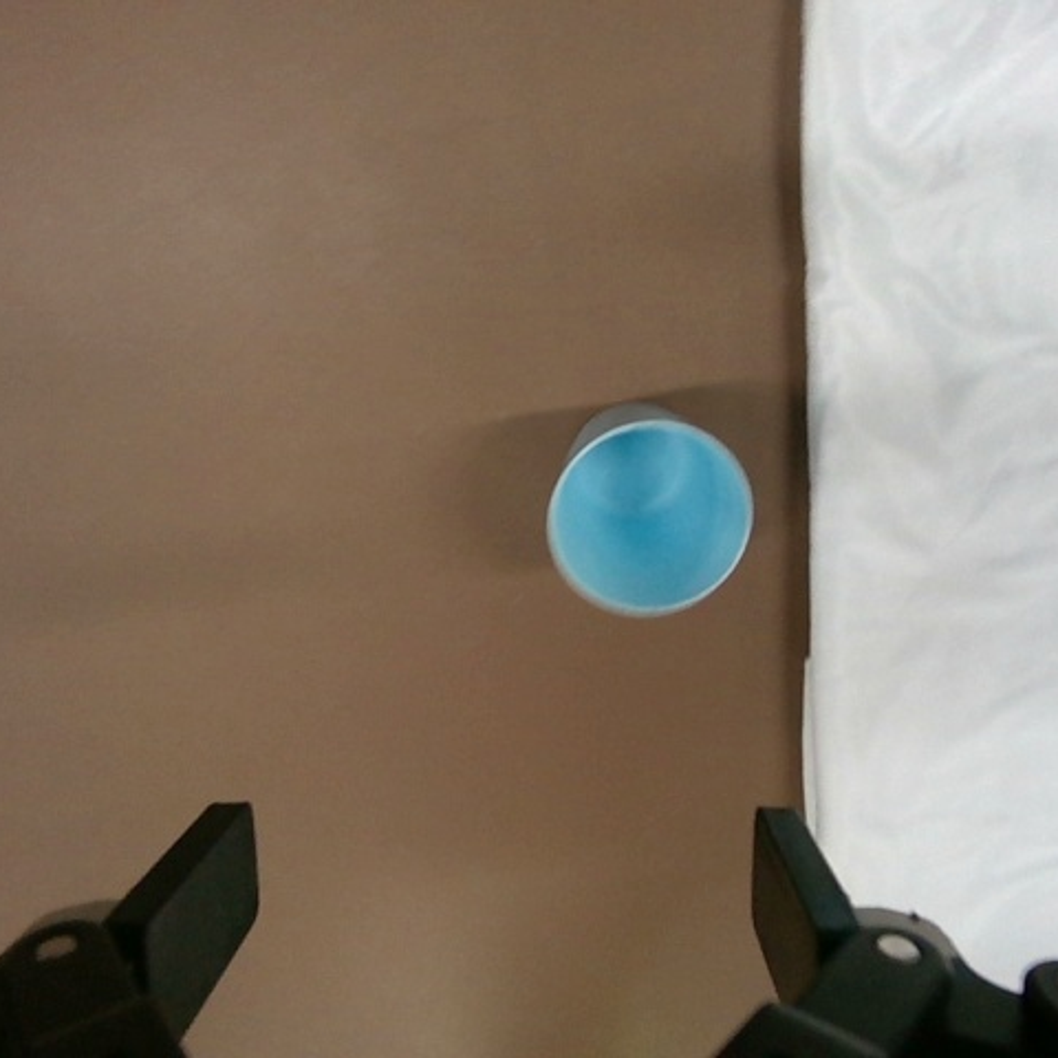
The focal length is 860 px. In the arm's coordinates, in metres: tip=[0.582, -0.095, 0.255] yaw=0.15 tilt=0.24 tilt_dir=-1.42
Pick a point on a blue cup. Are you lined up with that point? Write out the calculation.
Blue cup: pixel (651, 501)
Going straight down, the gripper lands at: (535, 495)
Gap right in the picture ≈ 0.055 m
Gap up in the picture ≈ -0.003 m
Picture right, in the arm's axes = (cos(yaw), sin(yaw)) = (cos(0.15), sin(0.15)) = (0.989, 0.149)
Picture up, in the arm's axes = (-sin(yaw), cos(yaw)) = (-0.149, 0.989)
Move = gap right * picture right + gap up * picture up = 0.055 * (0.989, 0.149) + (-0.003) * (-0.149, 0.989) = (0.055, 0.005) m
Target = tip + move = (0.582, -0.095) + (0.055, 0.005) = (0.637, -0.090) m
Length of the move = sqrt(0.055^2 + 0.005^2) = 0.055 m
Lined up (within 0.02 m)? 0.055 >= 0.02, so no
